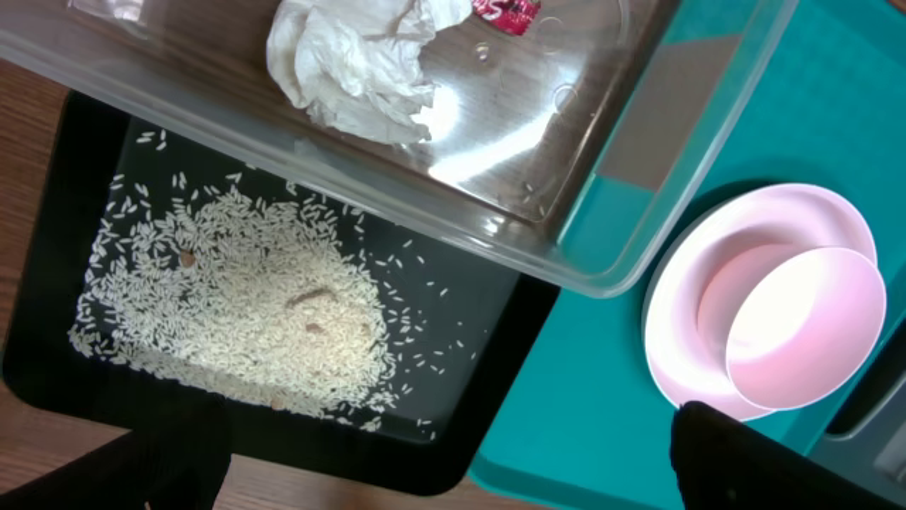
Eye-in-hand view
The lateral move that lines the hand up with the teal tray seen at 576,441 is 10 cm to the right.
Depth-wise, along the approach, the teal tray seen at 576,441 lies in front of the fingers by 19 cm.
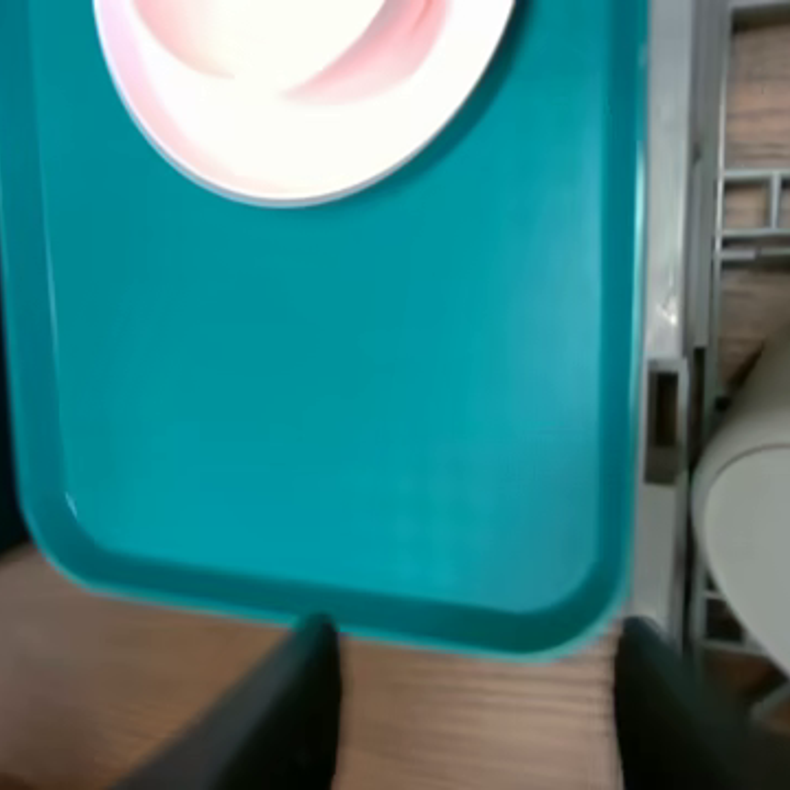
The lateral move that lines the hand up with the teal tray seen at 328,382 is 6 cm to the left.
Depth-wise, along the approach, the teal tray seen at 328,382 lies in front of the fingers by 21 cm.
